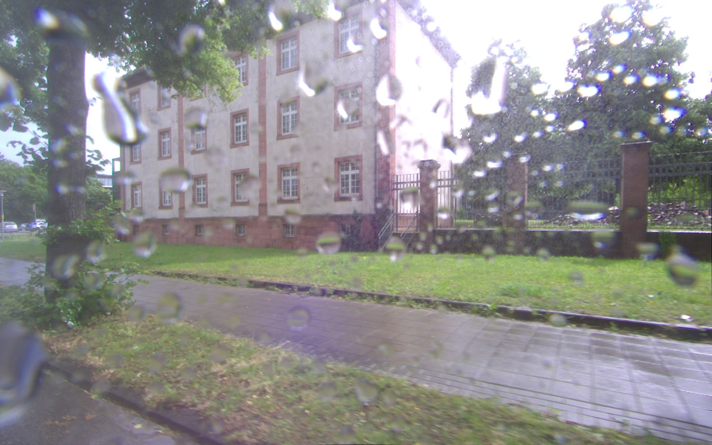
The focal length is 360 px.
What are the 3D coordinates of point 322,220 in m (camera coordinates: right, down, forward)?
(-1.67, -0.41, 18.18)

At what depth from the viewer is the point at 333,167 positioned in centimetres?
1787

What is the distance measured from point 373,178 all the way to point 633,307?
12.5 meters

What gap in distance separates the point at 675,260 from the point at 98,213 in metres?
14.8

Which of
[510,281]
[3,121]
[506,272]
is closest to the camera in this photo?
[3,121]

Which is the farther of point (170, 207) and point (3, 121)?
point (170, 207)

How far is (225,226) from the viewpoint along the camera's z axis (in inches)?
867

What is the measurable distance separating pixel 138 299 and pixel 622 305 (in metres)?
8.15

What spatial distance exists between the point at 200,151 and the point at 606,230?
21948 mm

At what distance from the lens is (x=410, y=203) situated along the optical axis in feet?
59.7

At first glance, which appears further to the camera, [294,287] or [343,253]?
[343,253]

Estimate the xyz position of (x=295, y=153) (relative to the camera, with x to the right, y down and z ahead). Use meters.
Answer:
(-3.18, -3.84, 19.11)

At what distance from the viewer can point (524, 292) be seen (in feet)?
19.8

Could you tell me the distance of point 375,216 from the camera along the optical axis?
16.5 meters

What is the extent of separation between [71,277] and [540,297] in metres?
7.14

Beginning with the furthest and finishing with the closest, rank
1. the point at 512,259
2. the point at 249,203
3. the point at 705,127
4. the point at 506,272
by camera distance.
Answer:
the point at 705,127 > the point at 249,203 > the point at 512,259 > the point at 506,272

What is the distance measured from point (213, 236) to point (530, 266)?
1882 cm

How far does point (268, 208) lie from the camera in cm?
2014

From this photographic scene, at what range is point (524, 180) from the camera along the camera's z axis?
13291mm

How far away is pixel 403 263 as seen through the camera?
10.0 metres

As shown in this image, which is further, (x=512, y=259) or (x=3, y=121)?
(x=512, y=259)

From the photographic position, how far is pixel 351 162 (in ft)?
57.5

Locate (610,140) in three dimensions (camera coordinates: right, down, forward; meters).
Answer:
(16.03, -5.40, 22.99)
